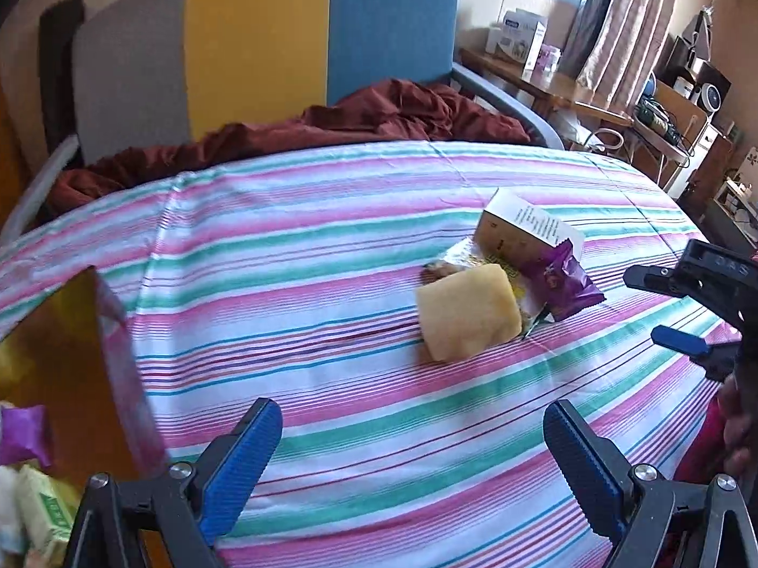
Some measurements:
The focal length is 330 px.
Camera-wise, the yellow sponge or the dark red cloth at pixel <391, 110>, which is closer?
yellow sponge
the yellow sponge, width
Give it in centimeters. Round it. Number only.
7
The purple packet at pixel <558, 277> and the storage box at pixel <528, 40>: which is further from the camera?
storage box
